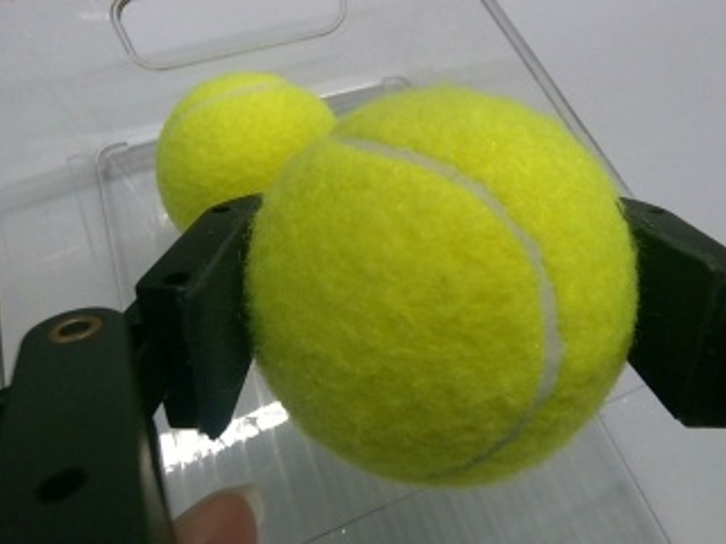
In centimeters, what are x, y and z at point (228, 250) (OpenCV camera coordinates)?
(-2.3, -0.4, 8.8)

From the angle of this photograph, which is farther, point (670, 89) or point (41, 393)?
point (670, 89)

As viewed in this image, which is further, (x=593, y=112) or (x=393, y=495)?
(x=593, y=112)

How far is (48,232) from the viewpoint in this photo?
0.214m

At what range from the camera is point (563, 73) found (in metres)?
0.253

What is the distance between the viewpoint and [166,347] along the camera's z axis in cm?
7.9

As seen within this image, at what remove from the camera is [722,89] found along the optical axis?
0.819 ft

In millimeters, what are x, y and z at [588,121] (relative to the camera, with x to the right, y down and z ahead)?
(114, -76, 239)

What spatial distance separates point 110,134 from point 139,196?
0.033m

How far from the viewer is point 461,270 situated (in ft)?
0.210

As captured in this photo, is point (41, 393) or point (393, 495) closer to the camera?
point (41, 393)

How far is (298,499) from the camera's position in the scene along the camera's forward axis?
0.162 m

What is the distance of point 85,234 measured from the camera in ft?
0.702

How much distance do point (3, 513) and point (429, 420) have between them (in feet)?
0.159

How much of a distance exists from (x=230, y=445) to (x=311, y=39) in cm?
20.5

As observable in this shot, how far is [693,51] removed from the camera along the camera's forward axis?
0.262 m

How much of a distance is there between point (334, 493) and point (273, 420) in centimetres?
3.2

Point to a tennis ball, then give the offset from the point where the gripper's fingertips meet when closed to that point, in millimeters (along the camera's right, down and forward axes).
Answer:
(441, 282), offset (-2, 6, -42)
